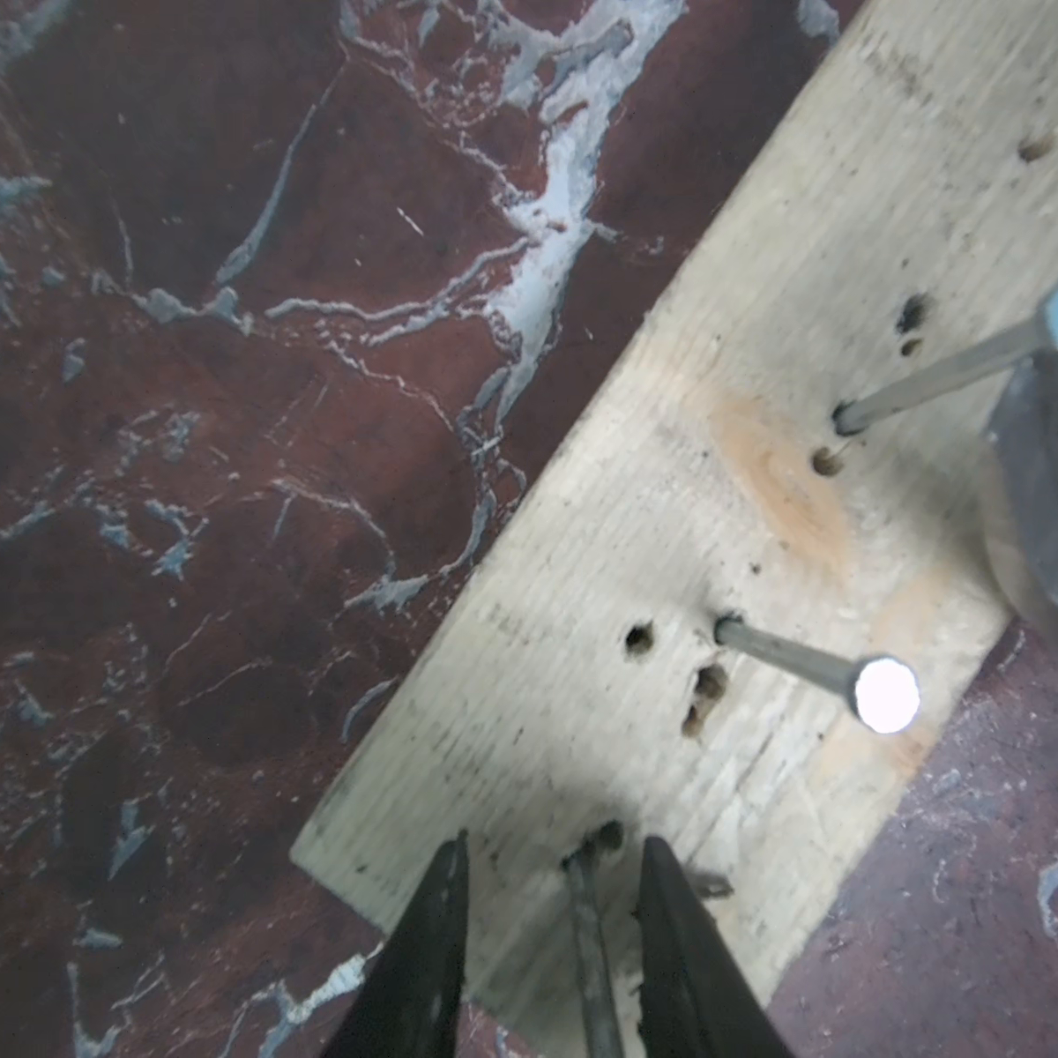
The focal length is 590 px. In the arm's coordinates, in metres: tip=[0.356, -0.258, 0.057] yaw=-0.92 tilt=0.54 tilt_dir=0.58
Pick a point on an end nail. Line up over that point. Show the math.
End nail: at (589, 924)
Going straight down, the gripper lands at: (552, 852)
Error right in the picture ≈ 0.005 m
Error up in the picture ≈ -0.004 m
Picture right, in the arm's axes = (cos(yaw), sin(yaw)) = (cos(-0.92), sin(-0.92)) = (0.606, -0.796)
Picture up, in the arm's axes = (-sin(yaw), cos(yaw)) = (0.796, 0.606)
Move = error right × picture right + error up × picture up = 0.005 × (0.606, -0.796) + (-0.004) × (0.796, 0.606) = (0.000, -0.006) m
New position = tip + move = (0.356, -0.258) + (0.000, -0.006) = (0.356, -0.264) m
Length of the move = √(0.000² + (-0.006)²) = 0.006 m
Lined up before moving (within 0.02 m)? 0.006 < 0.02, so yes
